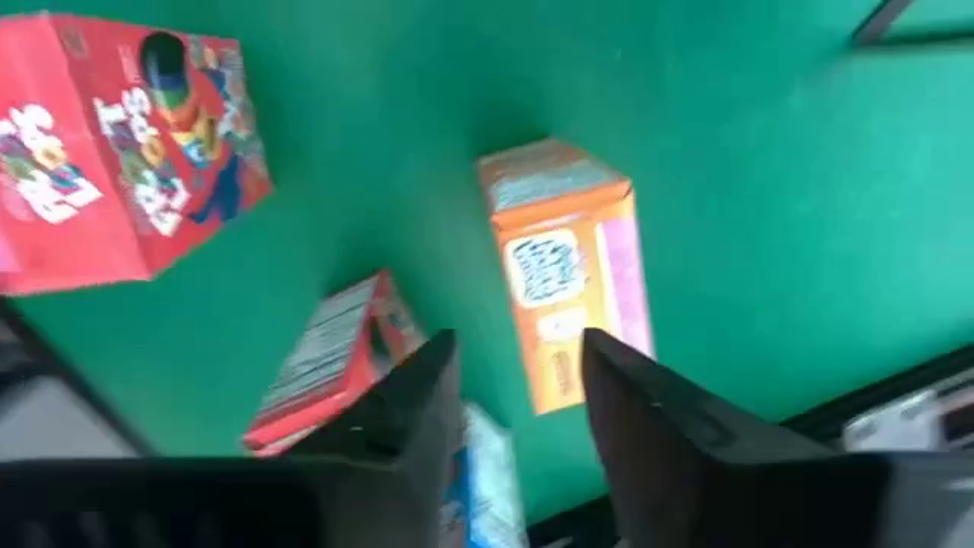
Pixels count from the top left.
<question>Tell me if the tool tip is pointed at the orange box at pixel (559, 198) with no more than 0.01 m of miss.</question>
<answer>No.</answer>
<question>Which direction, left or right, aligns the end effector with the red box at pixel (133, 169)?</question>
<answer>left</answer>
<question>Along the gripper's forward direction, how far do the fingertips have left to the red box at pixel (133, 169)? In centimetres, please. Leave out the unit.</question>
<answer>5</answer>
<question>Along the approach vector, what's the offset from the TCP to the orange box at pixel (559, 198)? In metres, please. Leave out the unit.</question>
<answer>0.05</answer>
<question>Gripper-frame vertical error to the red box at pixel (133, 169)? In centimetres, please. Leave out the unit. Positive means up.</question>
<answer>3</answer>
